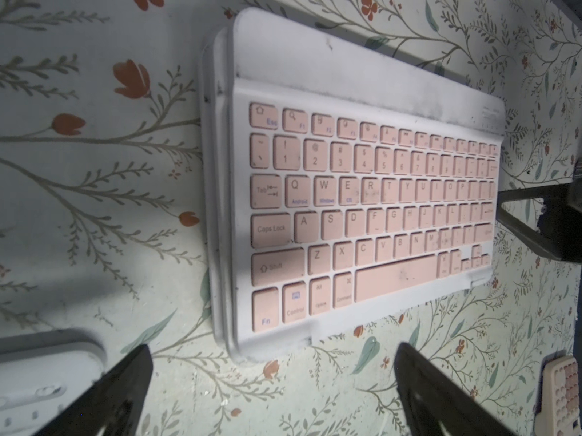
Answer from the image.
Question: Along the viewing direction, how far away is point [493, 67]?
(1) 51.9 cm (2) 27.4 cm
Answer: 2

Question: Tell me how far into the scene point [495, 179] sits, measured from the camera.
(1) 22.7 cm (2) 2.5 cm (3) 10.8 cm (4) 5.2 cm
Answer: 1

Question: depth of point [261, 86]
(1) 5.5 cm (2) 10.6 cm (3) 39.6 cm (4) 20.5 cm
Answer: 2

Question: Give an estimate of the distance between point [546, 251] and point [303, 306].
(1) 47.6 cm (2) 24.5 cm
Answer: 2

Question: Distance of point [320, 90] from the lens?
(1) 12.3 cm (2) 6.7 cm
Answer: 1

